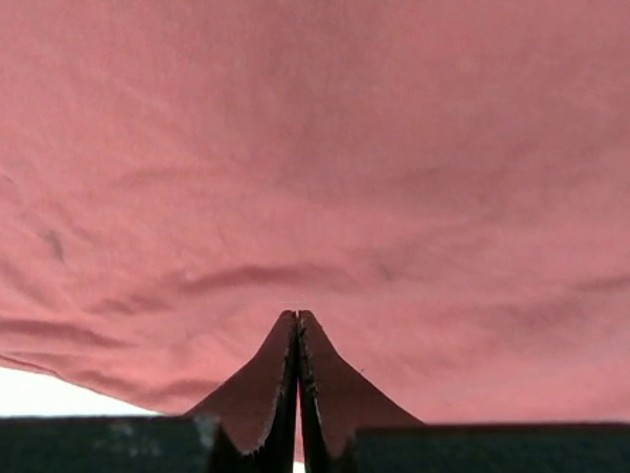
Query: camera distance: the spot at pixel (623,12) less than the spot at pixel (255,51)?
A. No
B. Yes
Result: B
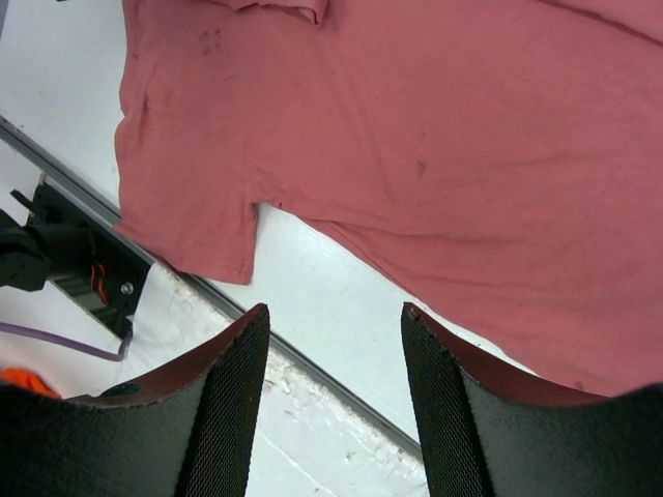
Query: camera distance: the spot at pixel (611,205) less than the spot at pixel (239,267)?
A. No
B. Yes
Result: B
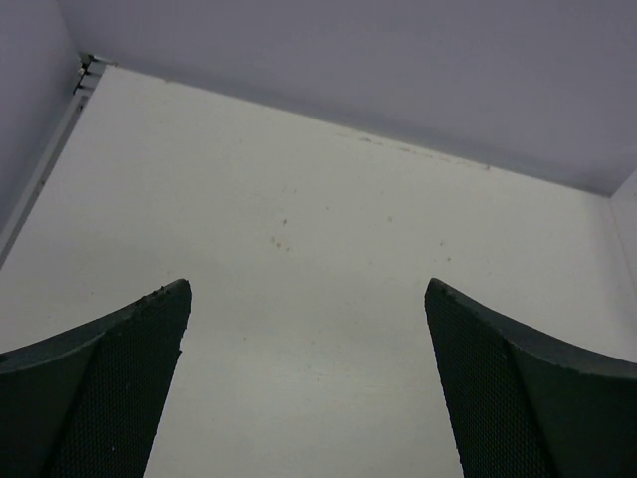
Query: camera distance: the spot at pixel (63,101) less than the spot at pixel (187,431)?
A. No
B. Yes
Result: A
